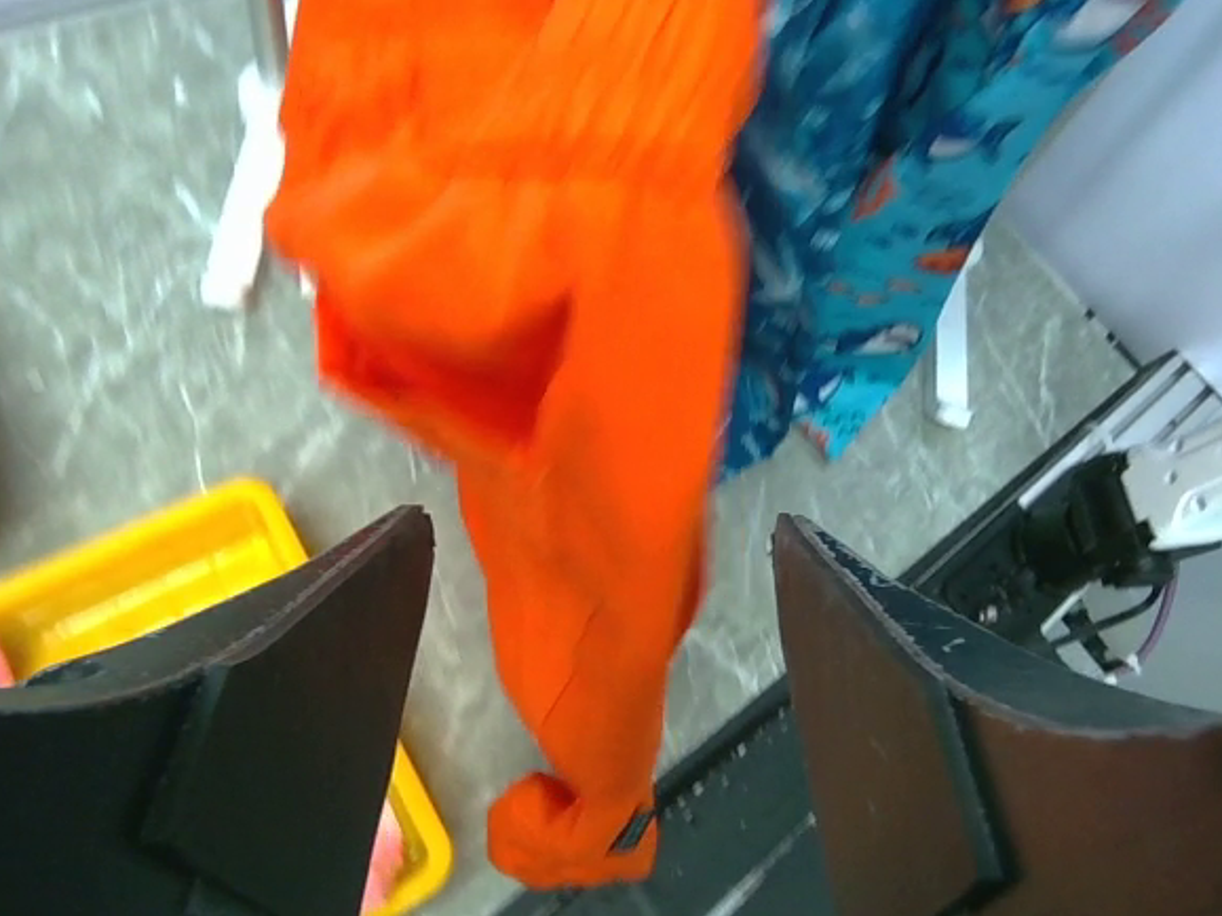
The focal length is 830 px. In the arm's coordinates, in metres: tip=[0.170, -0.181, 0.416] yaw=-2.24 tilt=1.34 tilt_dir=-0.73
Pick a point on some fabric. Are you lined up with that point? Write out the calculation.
Fabric: pixel (505, 210)
Going straight down, the gripper lands at: (454, 738)
Error right in the picture ≈ -0.024 m (as if seen from straight overhead; perspective puts the point's pixel right of the landing spot)
Error up in the picture ≈ 0.065 m
Picture right, in the arm's axes = (cos(yaw), sin(yaw)) = (cos(-2.24), sin(-2.24)) = (-0.620, -0.784)
Picture up, in the arm's axes = (-sin(yaw), cos(yaw)) = (0.784, -0.620)
Move = error right × picture right + error up × picture up = -0.024 × (-0.620, -0.784) + 0.065 × (0.784, -0.620) = (0.066, -0.021) m
Goal = tip + move = (0.170, -0.181) + (0.066, -0.021) = (0.236, -0.202) m
Distance to move = √(0.066² + (-0.021)²) = 0.069 m
Lined up (within 0.02 m)? 0.069 ≥ 0.02, so no
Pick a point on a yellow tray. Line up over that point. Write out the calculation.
Yellow tray: pixel (220, 543)
Going straight down, the gripper lands at: (454, 738)
Error right in the picture ≈ -0.152 m
Error up in the picture ≈ 0.102 m
Picture right, in the arm's axes = (cos(yaw), sin(yaw)) = (cos(-2.24), sin(-2.24)) = (-0.620, -0.784)
Picture up, in the arm's axes = (-sin(yaw), cos(yaw)) = (0.784, -0.620)
Move = error right × picture right + error up × picture up = -0.152 × (-0.620, -0.784) + 0.102 × (0.784, -0.620) = (0.174, 0.056) m
Goal = tip + move = (0.170, -0.181) + (0.174, 0.056) = (0.344, -0.125) m
Distance to move = √(0.174² + 0.056²) = 0.183 m
Already lined up (within 0.02 m)? 0.183 ≥ 0.02, so no
